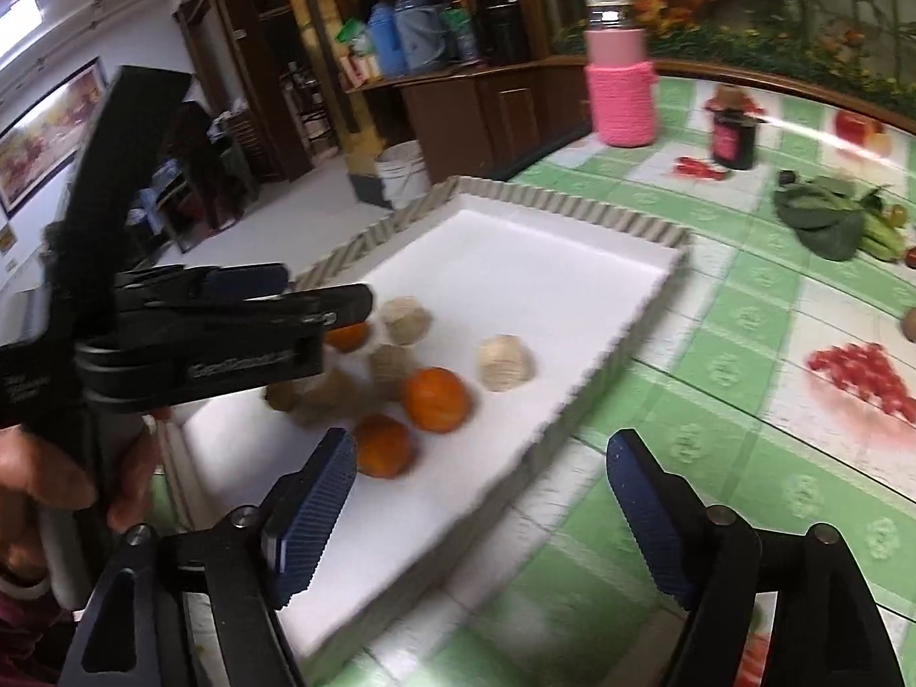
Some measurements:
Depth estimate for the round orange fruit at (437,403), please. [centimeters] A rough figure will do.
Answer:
Seen from the camera, the round orange fruit at (437,403) lies at a depth of 19 centimeters.
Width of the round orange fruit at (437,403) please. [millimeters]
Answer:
The span of the round orange fruit at (437,403) from edge to edge is 31 millimeters.
